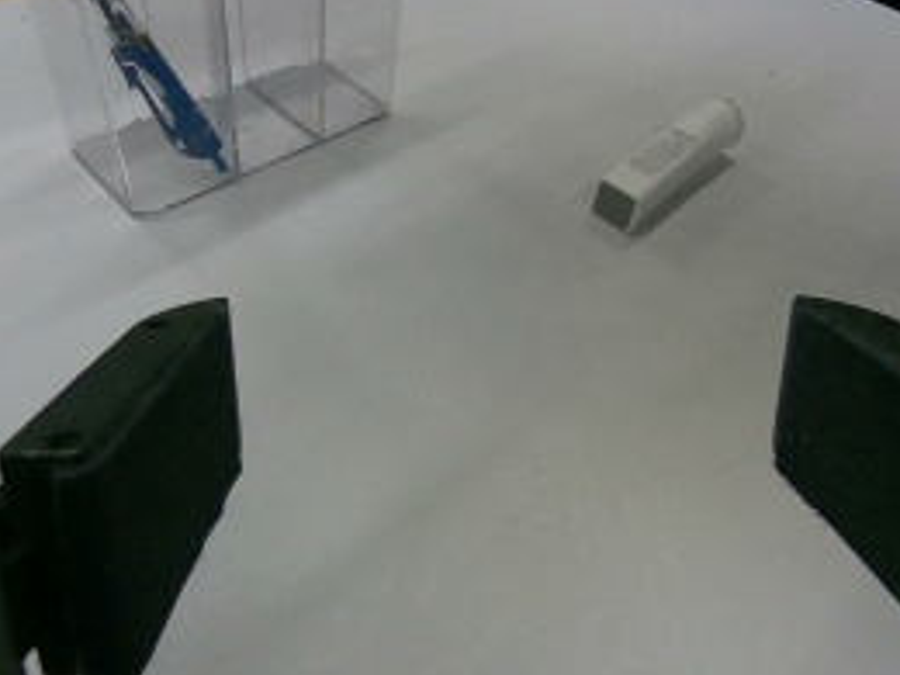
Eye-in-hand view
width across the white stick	2.5 centimetres
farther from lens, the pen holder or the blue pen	The pen holder
